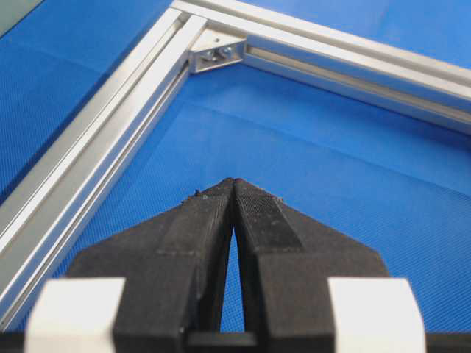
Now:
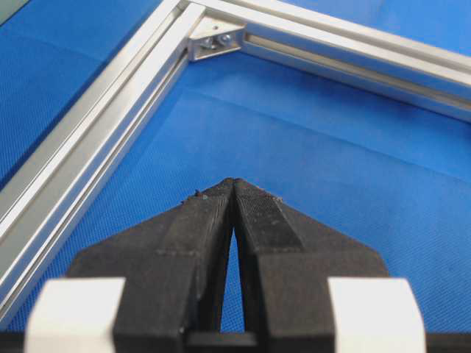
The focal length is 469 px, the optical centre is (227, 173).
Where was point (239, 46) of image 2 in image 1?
[240, 58]
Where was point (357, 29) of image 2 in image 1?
[357, 42]
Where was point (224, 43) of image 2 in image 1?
[225, 55]
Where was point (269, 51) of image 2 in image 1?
[270, 63]
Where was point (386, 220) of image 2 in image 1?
[387, 233]
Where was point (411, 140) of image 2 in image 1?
[412, 152]
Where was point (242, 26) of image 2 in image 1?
[243, 38]
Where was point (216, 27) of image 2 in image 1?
[217, 39]
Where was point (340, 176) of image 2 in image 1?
[341, 189]
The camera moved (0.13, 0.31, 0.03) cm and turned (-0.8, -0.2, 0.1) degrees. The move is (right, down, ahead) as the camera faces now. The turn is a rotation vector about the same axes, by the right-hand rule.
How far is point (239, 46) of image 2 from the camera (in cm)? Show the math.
Same point in image 1: (240, 58)
Lens distortion: small
Corrected for the turn = (240, 58) rotated by (0.8, 0.2, -0.1) degrees = (241, 51)
Shift in y = 51 − 46 = 5 px, too small to triangulate
Depth by eye ≈ 32.1 cm
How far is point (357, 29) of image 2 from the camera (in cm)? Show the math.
Same point in image 1: (357, 42)
Lens distortion: small
Corrected for the turn = (357, 42) rotated by (0.8, 0.2, -0.1) degrees = (359, 35)
Shift in y = 35 − 29 = 6 px, too small to triangulate
Depth by eye ≈ 29.8 cm
